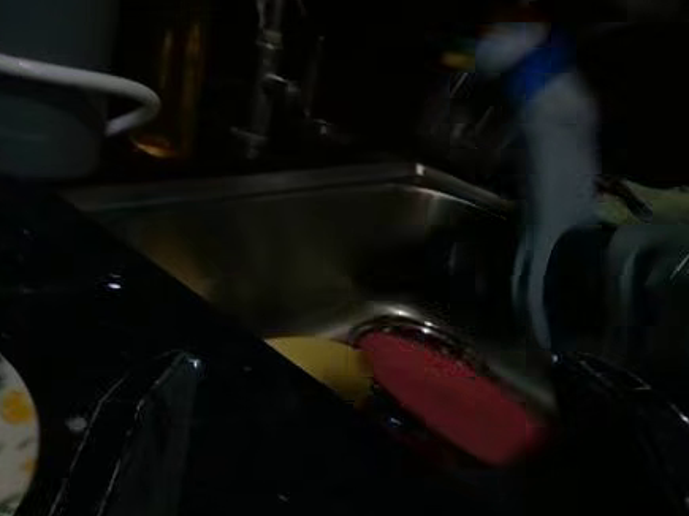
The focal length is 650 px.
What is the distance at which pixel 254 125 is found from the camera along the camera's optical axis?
0.656m

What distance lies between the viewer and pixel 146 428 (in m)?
0.081

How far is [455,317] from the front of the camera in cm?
79.4

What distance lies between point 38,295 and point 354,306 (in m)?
0.487

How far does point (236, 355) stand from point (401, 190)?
48.8 cm

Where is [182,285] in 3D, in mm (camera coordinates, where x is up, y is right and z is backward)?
(-16, -90, -358)

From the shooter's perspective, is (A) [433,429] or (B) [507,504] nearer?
(B) [507,504]

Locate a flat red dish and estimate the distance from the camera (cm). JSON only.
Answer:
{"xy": [449, 398], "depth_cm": 61.0}

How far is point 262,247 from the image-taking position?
2.080 feet

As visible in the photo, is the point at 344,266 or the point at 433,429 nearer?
the point at 433,429

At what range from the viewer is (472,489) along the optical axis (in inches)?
10.22

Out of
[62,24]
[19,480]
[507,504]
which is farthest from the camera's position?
[62,24]

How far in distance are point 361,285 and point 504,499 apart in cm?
52.0

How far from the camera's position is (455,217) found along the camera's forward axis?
0.781 meters

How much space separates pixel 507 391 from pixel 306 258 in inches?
10.58

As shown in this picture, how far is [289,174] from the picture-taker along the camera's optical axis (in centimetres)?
66.3

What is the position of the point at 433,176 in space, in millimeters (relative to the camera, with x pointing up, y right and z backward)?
(102, 112, -823)

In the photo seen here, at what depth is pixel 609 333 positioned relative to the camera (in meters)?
0.232
